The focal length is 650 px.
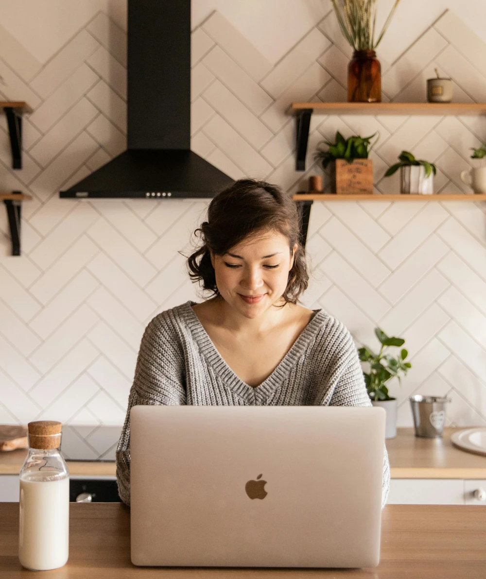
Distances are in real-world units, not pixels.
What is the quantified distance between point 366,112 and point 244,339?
143 centimetres

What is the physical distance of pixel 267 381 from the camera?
1.51 meters

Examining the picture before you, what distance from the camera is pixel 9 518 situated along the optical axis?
118 cm

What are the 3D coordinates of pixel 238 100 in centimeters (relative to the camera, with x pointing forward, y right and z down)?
(266, -2, -77)

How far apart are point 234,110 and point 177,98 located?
261mm

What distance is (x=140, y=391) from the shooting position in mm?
1433

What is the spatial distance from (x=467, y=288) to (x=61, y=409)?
174cm

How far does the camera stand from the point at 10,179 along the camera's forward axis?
2.64 meters

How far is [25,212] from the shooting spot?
8.68 ft

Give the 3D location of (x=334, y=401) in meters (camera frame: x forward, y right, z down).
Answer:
(1.40, 0.20, 0.24)

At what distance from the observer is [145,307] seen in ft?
8.78

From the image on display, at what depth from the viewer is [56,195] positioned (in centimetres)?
264

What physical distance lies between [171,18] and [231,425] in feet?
6.58

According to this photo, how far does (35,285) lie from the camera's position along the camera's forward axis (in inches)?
105

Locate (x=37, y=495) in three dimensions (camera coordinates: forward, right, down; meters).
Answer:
(0.94, -0.30, 0.30)

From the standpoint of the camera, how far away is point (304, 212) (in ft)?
8.64

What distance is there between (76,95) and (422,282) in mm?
1605

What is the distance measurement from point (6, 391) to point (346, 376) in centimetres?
170
